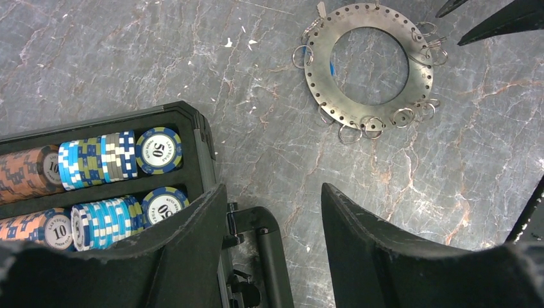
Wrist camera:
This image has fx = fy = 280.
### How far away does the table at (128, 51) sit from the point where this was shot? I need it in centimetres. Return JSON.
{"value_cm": 29.2}

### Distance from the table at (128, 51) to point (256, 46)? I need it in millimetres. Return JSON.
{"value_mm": 136}

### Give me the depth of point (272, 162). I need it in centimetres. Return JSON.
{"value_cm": 28.1}

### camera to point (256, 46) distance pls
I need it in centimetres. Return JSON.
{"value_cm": 29.5}

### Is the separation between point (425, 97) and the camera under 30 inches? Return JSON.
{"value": true}

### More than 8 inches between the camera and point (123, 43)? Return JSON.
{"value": true}

